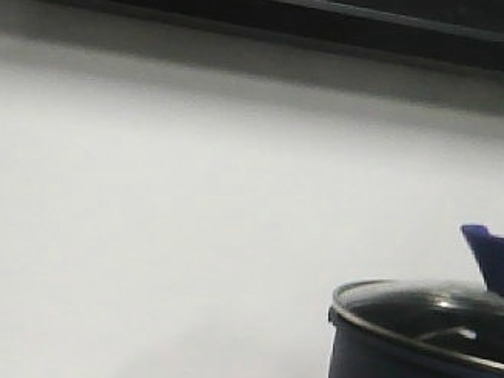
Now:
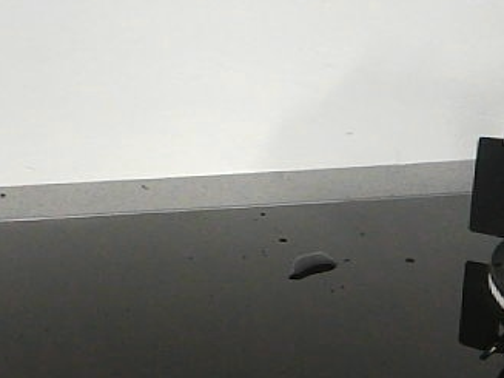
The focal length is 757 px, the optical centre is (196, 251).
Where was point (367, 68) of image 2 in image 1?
[206, 325]
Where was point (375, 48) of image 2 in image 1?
[214, 309]
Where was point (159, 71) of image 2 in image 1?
[17, 304]
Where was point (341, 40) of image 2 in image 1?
[185, 299]
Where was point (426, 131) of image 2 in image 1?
out of view
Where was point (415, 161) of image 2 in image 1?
out of view
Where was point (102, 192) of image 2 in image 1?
out of view
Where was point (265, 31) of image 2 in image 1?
[120, 282]
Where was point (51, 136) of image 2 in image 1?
out of view
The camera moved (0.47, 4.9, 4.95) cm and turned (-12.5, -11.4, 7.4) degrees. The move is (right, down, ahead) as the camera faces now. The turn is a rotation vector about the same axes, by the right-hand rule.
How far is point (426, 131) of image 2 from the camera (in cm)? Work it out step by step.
Same point in image 1: out of view, so can't triangulate
Depth by eye ≈ 56.9 cm
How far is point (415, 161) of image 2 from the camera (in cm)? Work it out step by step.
Same point in image 1: out of view, so can't triangulate
Depth by eye ≈ 57.8 cm
